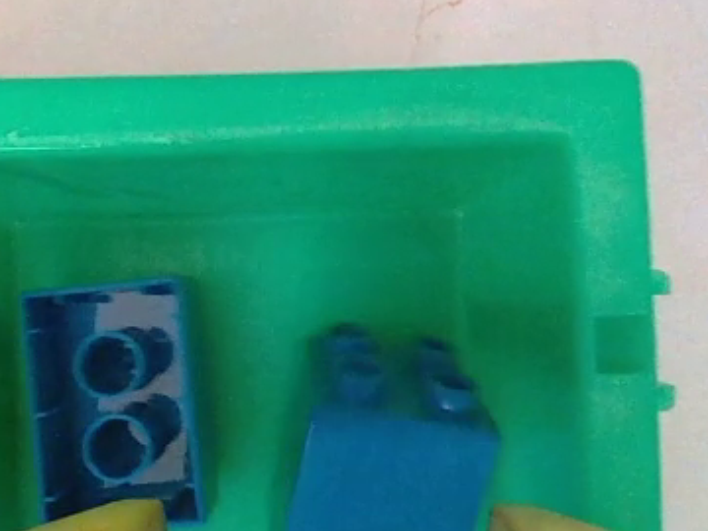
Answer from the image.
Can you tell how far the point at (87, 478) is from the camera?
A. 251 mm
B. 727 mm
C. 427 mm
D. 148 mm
D.
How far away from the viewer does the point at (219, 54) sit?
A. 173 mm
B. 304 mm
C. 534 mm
A.
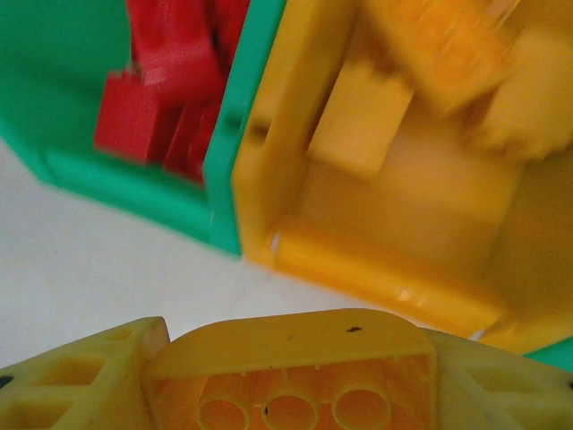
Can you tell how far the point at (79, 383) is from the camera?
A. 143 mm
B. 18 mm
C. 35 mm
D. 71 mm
D.
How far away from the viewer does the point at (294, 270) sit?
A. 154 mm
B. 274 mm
A.
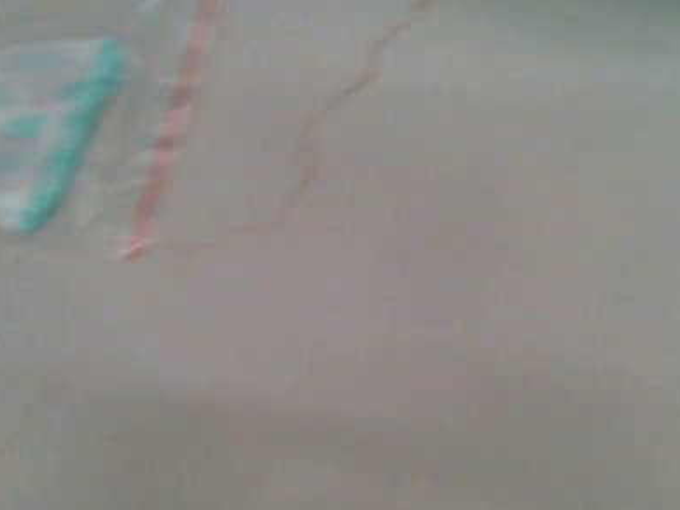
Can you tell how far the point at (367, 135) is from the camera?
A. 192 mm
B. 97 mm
A.
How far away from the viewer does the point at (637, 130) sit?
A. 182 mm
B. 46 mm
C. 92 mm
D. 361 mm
A.
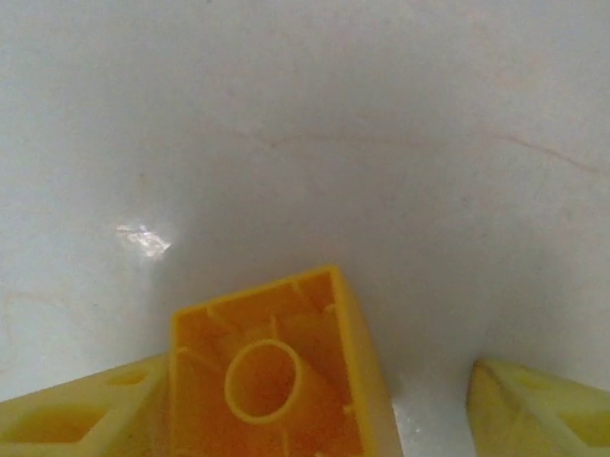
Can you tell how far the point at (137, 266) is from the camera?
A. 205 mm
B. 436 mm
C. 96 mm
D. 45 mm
C.
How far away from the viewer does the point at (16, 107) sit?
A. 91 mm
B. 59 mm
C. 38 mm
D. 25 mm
A.
